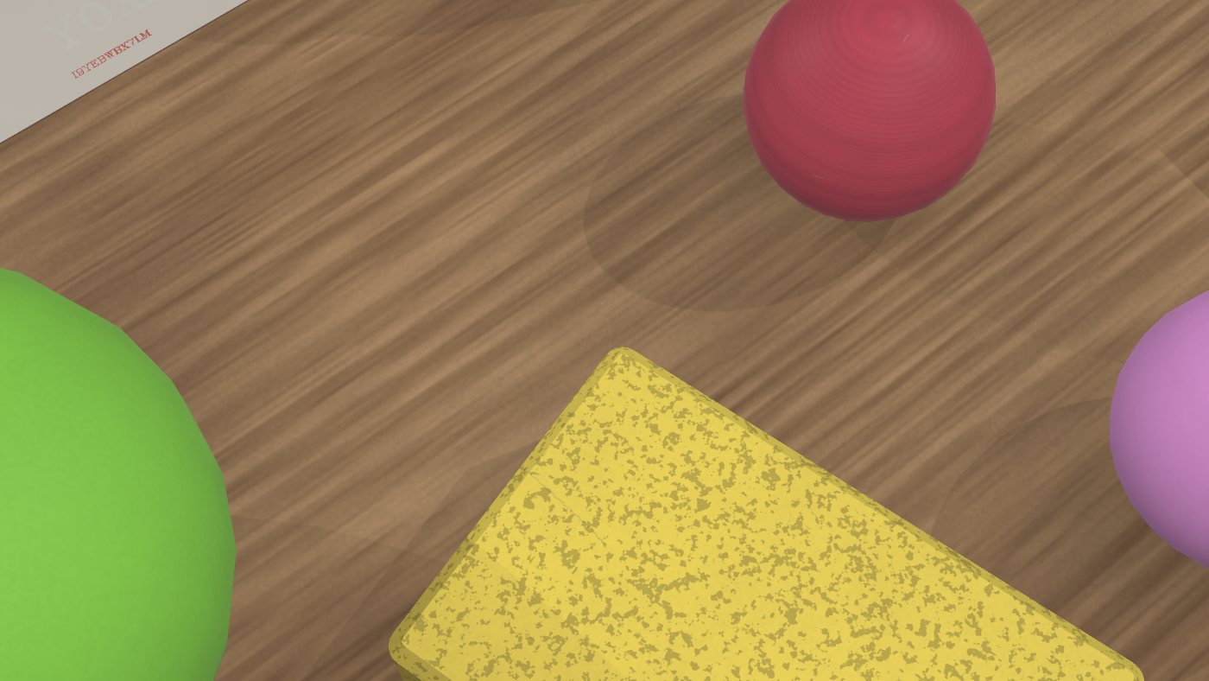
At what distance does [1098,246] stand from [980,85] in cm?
4.2

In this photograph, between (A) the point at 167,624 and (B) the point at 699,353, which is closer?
(A) the point at 167,624

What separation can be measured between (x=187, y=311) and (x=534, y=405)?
0.059m

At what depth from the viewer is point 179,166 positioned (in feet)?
0.839

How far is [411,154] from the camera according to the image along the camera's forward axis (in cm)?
25.7

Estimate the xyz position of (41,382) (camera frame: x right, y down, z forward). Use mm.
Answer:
(-63, 5, 166)

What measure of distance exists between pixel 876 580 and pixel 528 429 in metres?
0.063

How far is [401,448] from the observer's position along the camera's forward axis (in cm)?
23.3

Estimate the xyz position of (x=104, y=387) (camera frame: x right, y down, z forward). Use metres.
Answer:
(-0.058, 0.005, 0.173)

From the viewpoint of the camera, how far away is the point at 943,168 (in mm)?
227

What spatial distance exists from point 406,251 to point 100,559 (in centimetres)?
9.7

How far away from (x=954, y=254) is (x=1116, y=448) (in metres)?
0.049

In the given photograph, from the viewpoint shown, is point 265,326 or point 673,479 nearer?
point 673,479

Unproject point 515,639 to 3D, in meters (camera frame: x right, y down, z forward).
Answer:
(-0.012, 0.039, 0.195)

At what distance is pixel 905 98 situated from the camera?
0.219 meters

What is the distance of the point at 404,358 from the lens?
0.240m

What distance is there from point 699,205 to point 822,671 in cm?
9.0

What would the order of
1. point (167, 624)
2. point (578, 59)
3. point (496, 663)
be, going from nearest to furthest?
point (167, 624), point (496, 663), point (578, 59)

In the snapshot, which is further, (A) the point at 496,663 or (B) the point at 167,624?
(A) the point at 496,663

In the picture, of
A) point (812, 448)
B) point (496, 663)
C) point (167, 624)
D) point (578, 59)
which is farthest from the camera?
point (578, 59)

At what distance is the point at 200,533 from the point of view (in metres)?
0.178

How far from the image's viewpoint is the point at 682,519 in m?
0.202

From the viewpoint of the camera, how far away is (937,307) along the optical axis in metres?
0.244
